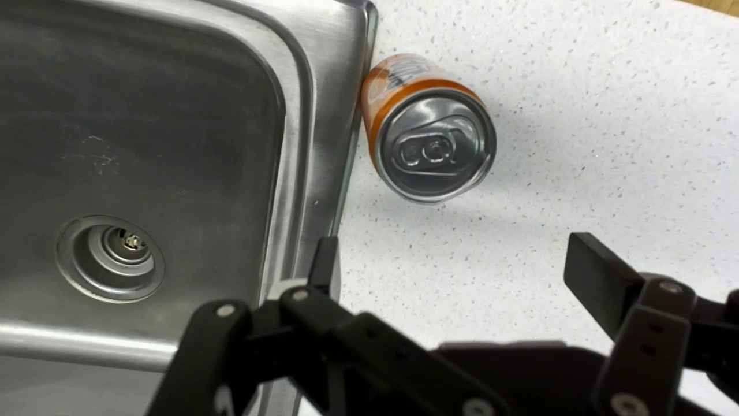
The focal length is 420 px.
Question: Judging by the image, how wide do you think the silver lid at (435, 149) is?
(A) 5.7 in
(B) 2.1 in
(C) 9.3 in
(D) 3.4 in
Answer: (B)

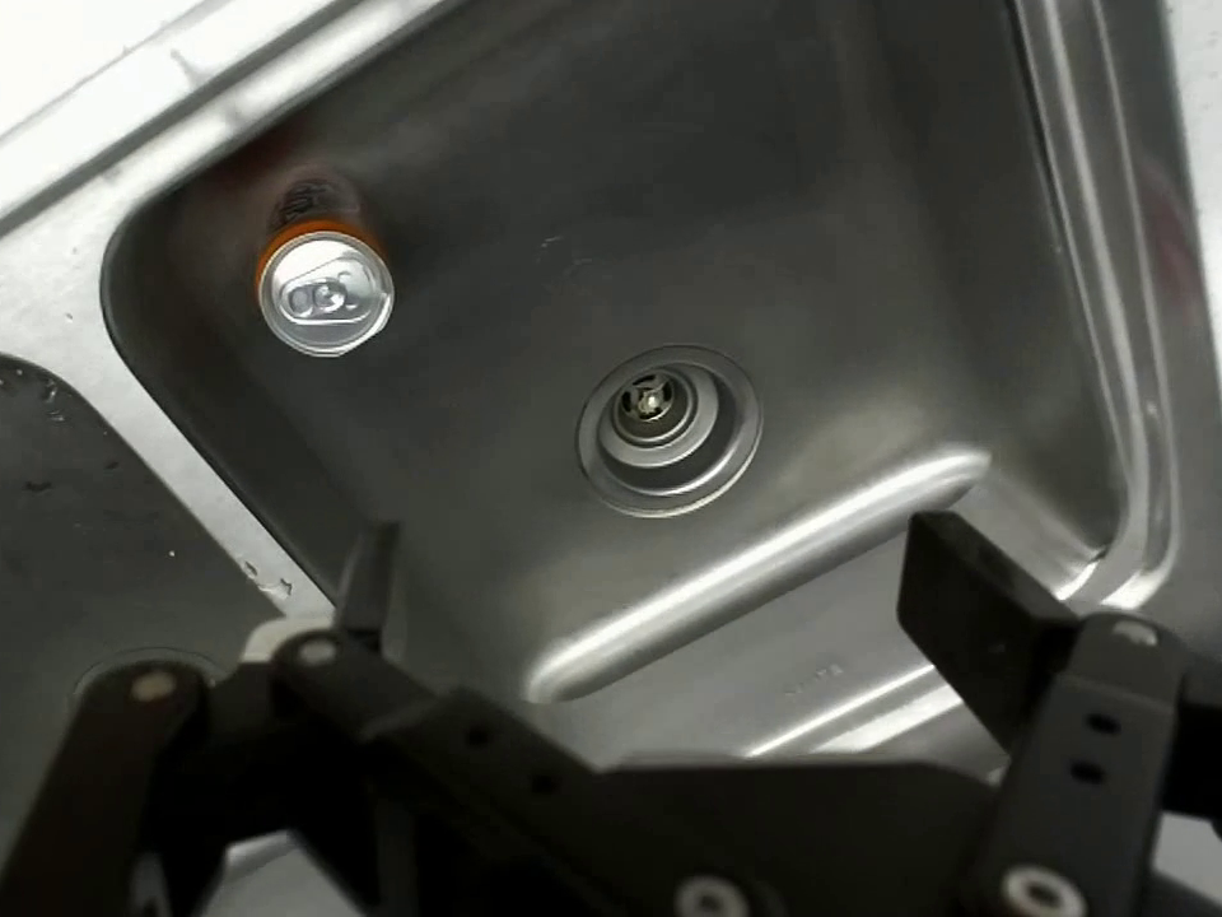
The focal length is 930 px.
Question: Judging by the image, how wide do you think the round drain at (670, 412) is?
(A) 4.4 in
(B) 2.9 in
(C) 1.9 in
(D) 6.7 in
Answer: (A)

